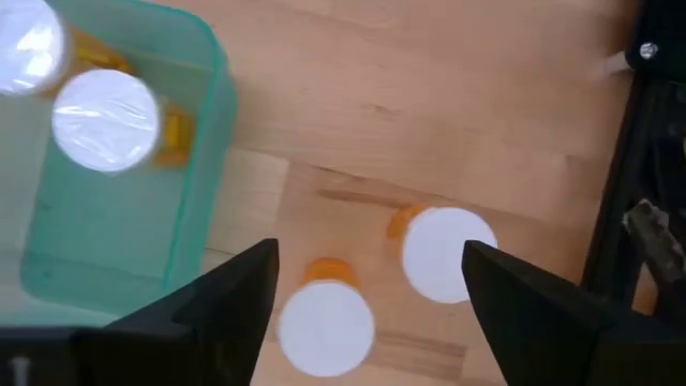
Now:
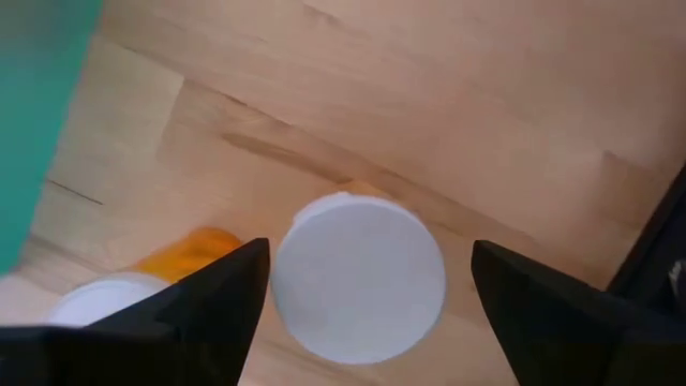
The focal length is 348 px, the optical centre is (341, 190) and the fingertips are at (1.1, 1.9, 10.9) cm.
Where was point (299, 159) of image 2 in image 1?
[374, 198]
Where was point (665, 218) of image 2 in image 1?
[611, 187]
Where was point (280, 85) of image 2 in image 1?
[352, 153]
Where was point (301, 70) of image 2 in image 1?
[364, 141]
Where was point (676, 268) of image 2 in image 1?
[625, 217]
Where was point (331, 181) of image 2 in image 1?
[398, 209]
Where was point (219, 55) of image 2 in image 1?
[309, 142]
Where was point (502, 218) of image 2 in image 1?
[511, 210]
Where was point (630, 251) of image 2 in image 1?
[598, 214]
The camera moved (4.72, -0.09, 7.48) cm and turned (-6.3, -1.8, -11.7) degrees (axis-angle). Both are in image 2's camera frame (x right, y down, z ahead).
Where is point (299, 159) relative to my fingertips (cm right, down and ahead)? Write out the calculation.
In image 1: (374, 198)
Lens distortion: small
Corrected for the turn = (374, 198) rotated by (6.3, 1.8, 11.7) degrees = (387, 168)
Parallax in x = 387 - 299 = 88 px
Pixels from centre = 387 - 341 = 46 px
Depth = (focal length * move right - pixels from centre * move ahead) / parallax = (348 * 4.72 - 46 * 7.48) / 88 = (1642.56 - 344.08) / 88 = 1298.48 / 88 = 14.8 cm
Right of the camera = (x - centre x) * depth / focal length = (299 - 341) * 14.8 / 348 = -1.8 cm
Down from the camera = (y - centre y) * depth / focal length = (159 - 190) * 14.8 / 348 = -1.3 cm
From the fingertips = (right, down, depth) - fingertips = (-1.8, -1.3, 14.8) - (1.1, 1.9, 10.9) = (-2.9, -3.2, 3.9) cm
Between the fingers? no
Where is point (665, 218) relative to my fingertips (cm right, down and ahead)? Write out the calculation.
In image 1: (611, 187)
Lens distortion: small
Corrected for the turn = (611, 187) rotated by (6.3, 1.8, 11.7) degrees = (627, 206)
Parallax in x = 627 - 665 = -38 px
Pixels from centre = 627 - 341 = 286 px
Depth = (focal length * move right - pixels from centre * move ahead) / parallax = (348 * 4.72 - 286 * 7.48) / (-38) = (1642.56 - 2139.28) / (-38) = -496.72 / (-38) = 13.1 cm
Right of the camera = (x - centre x) * depth / focal length = (665 - 341) * 13.1 / 348 = 12.2 cm
Down from the camera = (y - centre y) * depth / focal length = (218 - 190) * 13.1 / 348 = 1.1 cm
From the fingertips = (right, down, depth) - fingertips = (12.2, 1.1, 13.1) - (1.1, 1.9, 10.9) = (11.1, -0.8, 2.2) cm
Between the fingers? no
